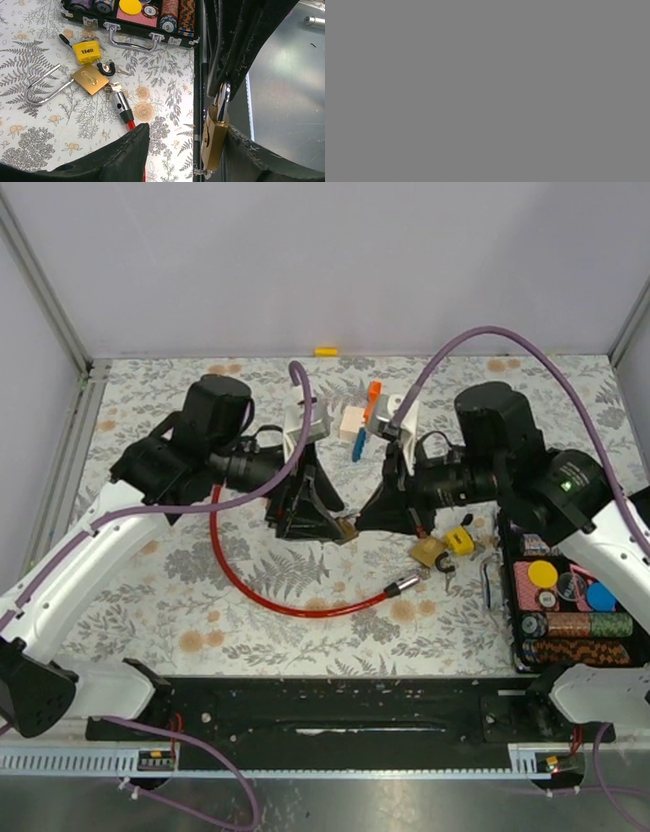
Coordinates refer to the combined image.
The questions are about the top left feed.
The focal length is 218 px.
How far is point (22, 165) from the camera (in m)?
0.35
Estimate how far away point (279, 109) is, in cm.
56.9
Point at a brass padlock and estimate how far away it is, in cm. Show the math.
Location: (214, 136)
Edge pixels: (205, 170), (226, 82)
Apparent size = √((226 - 205)² + (170 - 82)²) = 90 px
Physical size ≈ 5.4 cm
Depth = focal length · physical size / apparent size = 218 · 5.4 / 90 = 13.1 cm
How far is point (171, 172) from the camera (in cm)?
42.6
